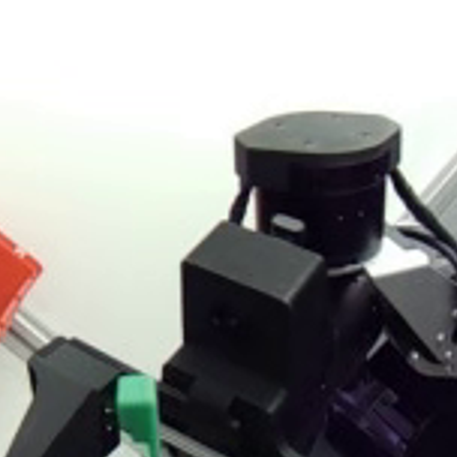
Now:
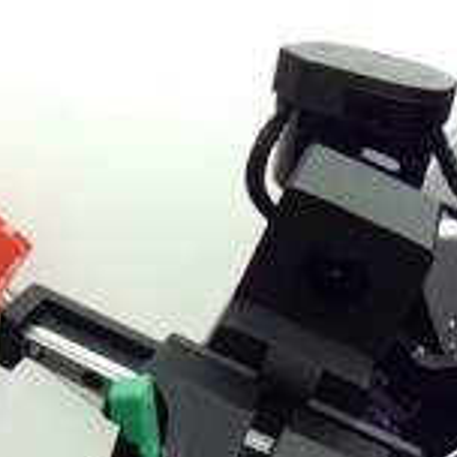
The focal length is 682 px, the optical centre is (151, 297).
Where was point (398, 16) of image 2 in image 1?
[403, 41]
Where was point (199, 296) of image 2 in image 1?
hidden
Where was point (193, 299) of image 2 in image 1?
hidden
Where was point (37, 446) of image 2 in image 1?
out of view
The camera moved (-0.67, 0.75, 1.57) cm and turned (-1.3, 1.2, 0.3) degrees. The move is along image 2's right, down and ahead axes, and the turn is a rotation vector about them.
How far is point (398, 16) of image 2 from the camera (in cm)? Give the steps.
In image 1: (403, 41)
Lens distortion: too large to triangulate
Depth by eye ≈ 69.8 cm
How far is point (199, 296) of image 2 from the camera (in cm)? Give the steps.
In image 1: hidden, so can't triangulate
Depth by eye ≈ 80.3 cm
